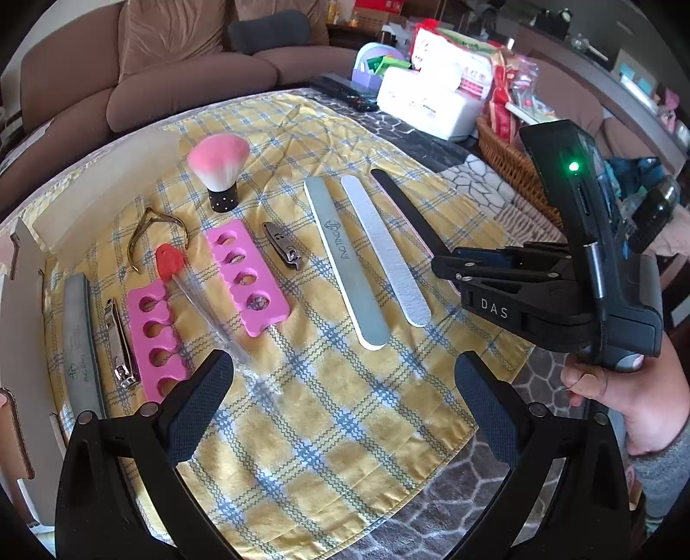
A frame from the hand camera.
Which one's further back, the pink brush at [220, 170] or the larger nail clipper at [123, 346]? My answer is the pink brush.
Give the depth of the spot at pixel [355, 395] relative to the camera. Around 145 millimeters.
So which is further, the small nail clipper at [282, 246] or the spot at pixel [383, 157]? The spot at pixel [383, 157] is more distant.
